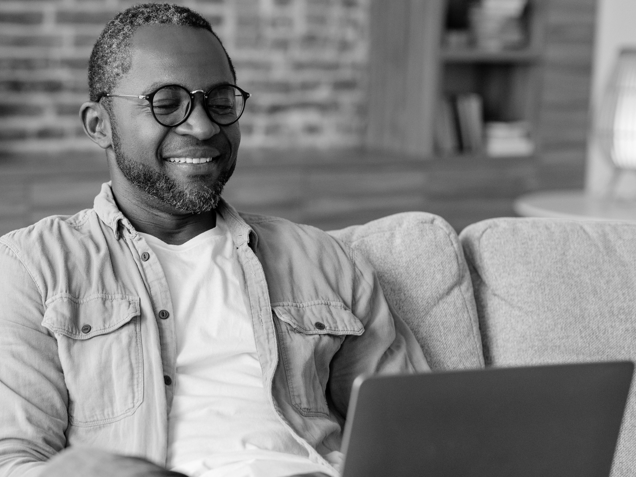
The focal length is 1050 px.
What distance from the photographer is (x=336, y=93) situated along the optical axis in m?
4.22

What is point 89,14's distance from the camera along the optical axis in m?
3.67

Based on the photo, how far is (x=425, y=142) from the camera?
3969 mm

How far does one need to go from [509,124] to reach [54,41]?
5.87 ft

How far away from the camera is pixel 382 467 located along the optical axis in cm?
112

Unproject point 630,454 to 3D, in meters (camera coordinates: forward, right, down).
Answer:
(1.84, 0.53, 0.37)

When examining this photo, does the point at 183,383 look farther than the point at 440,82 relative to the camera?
No

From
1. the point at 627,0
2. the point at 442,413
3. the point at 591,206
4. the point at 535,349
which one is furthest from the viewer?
the point at 627,0

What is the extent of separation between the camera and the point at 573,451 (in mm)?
1238

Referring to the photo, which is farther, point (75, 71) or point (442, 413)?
point (75, 71)

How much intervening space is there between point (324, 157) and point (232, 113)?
2.27 meters

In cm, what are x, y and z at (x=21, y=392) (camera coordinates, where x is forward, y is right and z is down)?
(134, -38, 20)

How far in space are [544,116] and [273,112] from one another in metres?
1.06

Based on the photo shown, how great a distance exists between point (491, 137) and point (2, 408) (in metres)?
3.09

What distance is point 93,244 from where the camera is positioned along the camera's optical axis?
1524 mm

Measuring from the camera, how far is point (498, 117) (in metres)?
4.40

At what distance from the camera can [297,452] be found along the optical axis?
1497 mm

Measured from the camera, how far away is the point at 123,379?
143 cm

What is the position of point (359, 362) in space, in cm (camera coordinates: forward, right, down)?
(165, 6, 19)

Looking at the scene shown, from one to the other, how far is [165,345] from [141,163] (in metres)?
0.28

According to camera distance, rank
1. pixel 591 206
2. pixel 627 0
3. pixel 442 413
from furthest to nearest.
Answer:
pixel 627 0 > pixel 591 206 > pixel 442 413

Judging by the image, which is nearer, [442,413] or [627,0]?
[442,413]

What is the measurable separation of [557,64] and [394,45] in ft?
2.13
